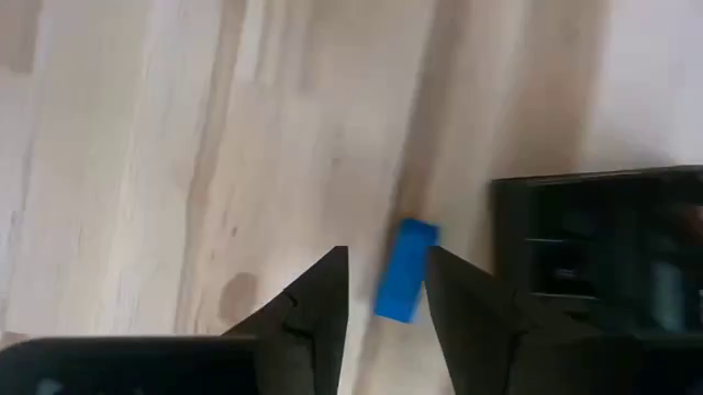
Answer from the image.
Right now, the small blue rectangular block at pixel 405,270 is 67 millimeters from the gripper tips.
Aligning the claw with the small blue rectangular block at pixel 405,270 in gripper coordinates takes 13 millimeters to the right and 38 millimeters down.
